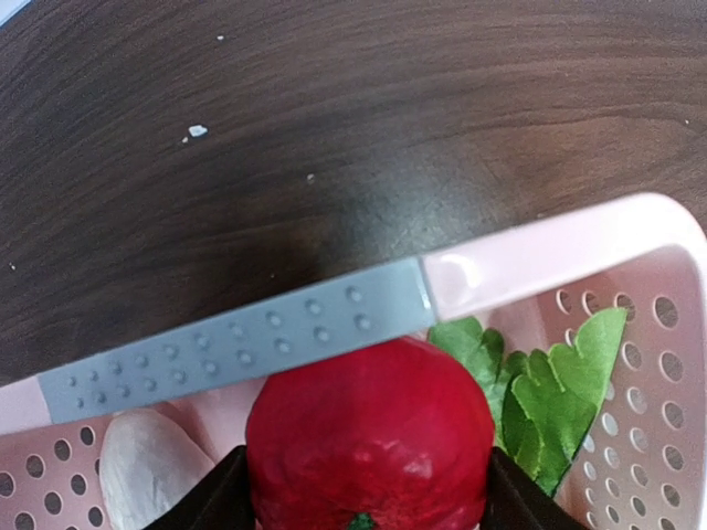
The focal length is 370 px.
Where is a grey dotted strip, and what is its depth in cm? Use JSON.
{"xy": [238, 337], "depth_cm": 5.5}
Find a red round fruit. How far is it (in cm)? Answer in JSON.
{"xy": [370, 436], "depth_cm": 6.9}
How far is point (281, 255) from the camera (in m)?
0.138
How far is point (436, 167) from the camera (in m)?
0.139
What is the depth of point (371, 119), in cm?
13.9
